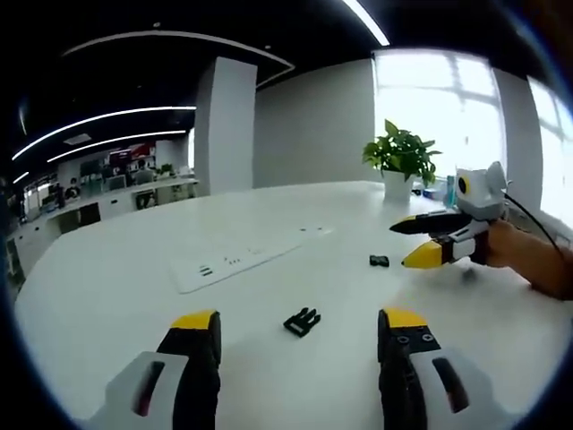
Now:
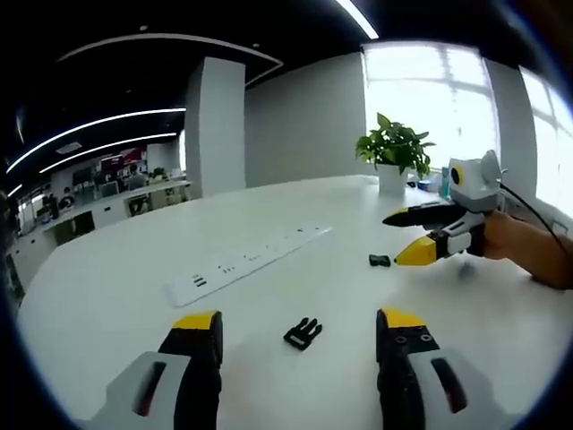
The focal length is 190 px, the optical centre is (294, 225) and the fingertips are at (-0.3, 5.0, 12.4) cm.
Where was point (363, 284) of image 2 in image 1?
[363, 282]
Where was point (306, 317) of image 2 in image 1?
[305, 307]
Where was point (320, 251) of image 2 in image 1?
[323, 249]
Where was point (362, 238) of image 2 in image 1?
[365, 240]
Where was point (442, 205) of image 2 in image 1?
[449, 214]
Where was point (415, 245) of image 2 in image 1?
[422, 249]
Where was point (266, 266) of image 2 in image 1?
[269, 261]
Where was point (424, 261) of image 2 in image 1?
[431, 264]
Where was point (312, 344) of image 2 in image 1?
[311, 332]
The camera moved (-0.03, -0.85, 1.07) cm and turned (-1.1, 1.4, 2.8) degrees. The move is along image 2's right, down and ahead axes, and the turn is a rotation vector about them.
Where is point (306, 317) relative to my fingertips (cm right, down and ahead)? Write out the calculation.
Match in image 1: (305, 307)
Lens distortion: too large to triangulate
Estimated depth ≈ 16.0 cm
Right of the camera ≈ 1.0 cm
Down from the camera ≈ 8.4 cm
From the fingertips = (right, down, depth) - fingertips = (1.0, 8.4, 16.0) - (-0.3, 5.0, 12.4) = (1.3, 3.4, 3.6) cm
Between the fingers? no
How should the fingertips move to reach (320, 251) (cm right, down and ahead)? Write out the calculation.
Match in image 1: (323, 249)
Lens distortion: small
Corrected for the turn = (323, 249) rotated by (1.1, -1.4, -2.8) degrees = (319, 244)
Shift in y = 244 - 251 = -7 px, too small to triangulate
Estimated depth ≈ 27.9 cm
Right of the camera = (x - centre x) × depth / focal length = (320 - 294) × 27.9 / 190 = 3.8 cm
Down from the camera = (y - centre y) × depth / focal length = (251 - 225) × 27.9 / 190 = 3.8 cm
From the fingertips = (right, down, depth) - fingertips = (3.8, 3.8, 27.9) - (-0.3, 5.0, 12.4) = (4.1, -1.2, 15.5) cm
Between the fingers? no
